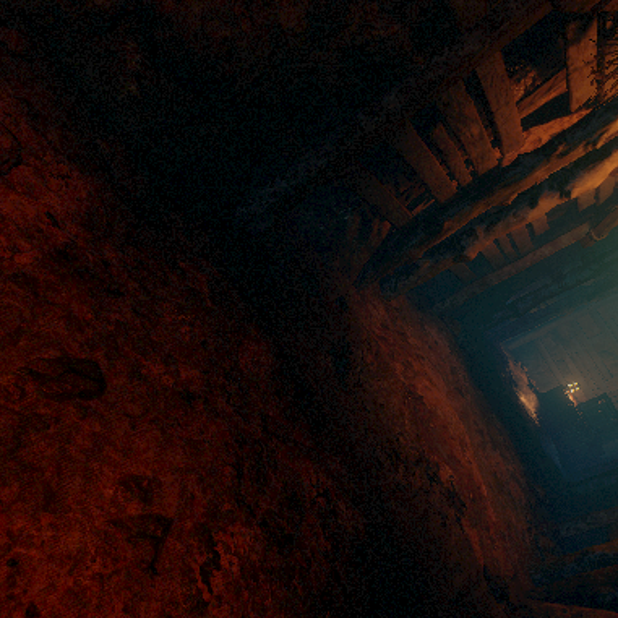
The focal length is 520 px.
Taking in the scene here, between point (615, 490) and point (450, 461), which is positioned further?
point (615, 490)

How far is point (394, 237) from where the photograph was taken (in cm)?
669

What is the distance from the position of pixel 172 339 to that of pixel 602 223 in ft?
27.5

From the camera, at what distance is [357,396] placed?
190 inches

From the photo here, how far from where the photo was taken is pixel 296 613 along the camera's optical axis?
226 centimetres

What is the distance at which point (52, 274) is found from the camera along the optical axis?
2.27 m

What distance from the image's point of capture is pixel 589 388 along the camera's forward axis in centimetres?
1958

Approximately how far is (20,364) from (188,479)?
85 cm

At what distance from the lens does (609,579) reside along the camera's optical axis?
519 cm

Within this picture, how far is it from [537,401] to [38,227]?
17385mm

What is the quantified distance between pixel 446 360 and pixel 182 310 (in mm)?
6836

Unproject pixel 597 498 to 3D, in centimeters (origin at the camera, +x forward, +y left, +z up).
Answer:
(1032, -539, -363)

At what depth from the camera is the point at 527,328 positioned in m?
16.8

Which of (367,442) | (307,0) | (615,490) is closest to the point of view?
(307,0)

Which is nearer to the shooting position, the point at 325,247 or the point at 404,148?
the point at 404,148

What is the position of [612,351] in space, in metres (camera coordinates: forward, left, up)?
(19.81, -10.67, -1.59)

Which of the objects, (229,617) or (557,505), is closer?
(229,617)

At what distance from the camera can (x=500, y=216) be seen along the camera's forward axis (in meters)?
7.21

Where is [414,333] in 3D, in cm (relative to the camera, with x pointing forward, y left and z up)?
(821, -158, -40)

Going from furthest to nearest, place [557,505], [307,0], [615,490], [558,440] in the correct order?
[558,440] > [615,490] > [557,505] > [307,0]

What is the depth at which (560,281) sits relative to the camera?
12573mm

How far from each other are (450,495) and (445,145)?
3426mm

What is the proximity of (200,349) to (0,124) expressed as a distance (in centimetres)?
144
